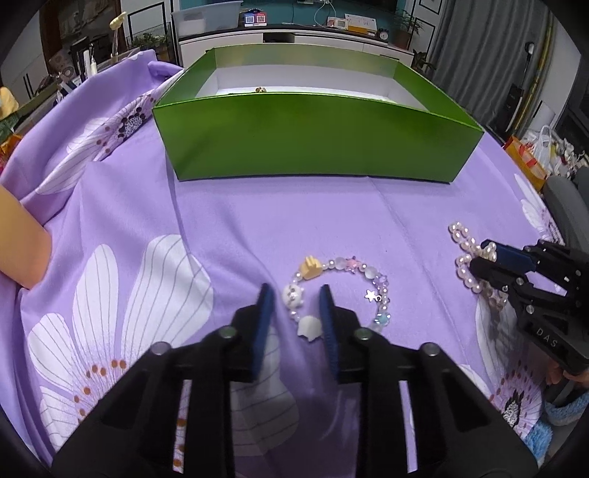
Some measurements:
1. camera to the point at (293, 319) distance pls
In inches, please. Reply in plain English.
Roughly 4.8 inches from the viewpoint.
2. How distant is the point at (293, 319) from the point at (349, 134) in inches? Reply in plain English.
Approximately 5.1 inches.
3. Give the 3D distance separating the point at (184, 228) and the point at (309, 367). In inches, please. Reply in plain English.
Around 4.8 inches, point to point.
4. From the camera, how far is the point at (239, 357) in inches? Reply in plain English.
Roughly 2.7 inches from the viewpoint.
5. Pick the nearer of the point at (309, 367) and the point at (184, 228). Reply in plain English.
The point at (309, 367) is the nearer one.
6. What's the distance to the point at (349, 134) from the camera position in inches? Reply in plain English.
Depth: 5.8 inches.
